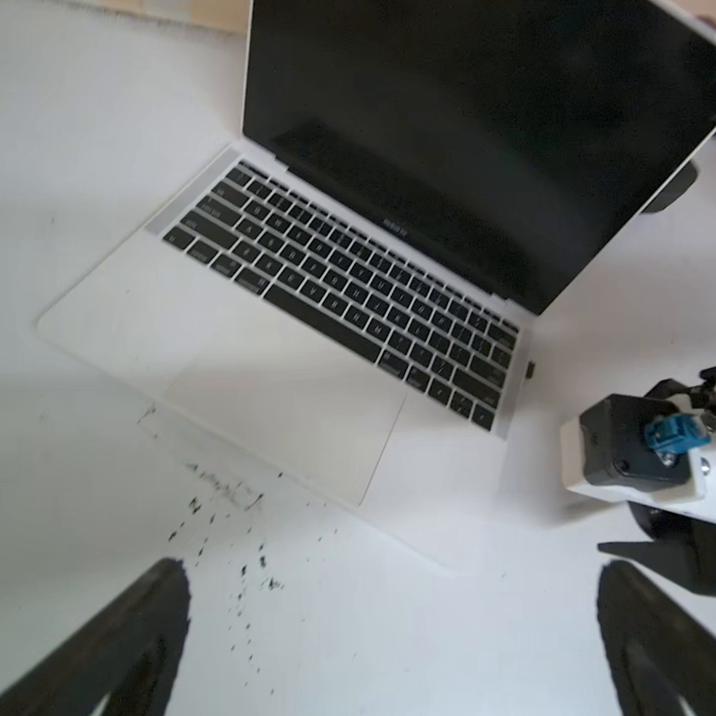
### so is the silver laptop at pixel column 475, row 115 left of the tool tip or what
nope

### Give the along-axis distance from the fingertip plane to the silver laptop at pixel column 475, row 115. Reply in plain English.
The fingertips would draw level with the silver laptop at pixel column 475, row 115 after a forward move of 25.6 centimetres.

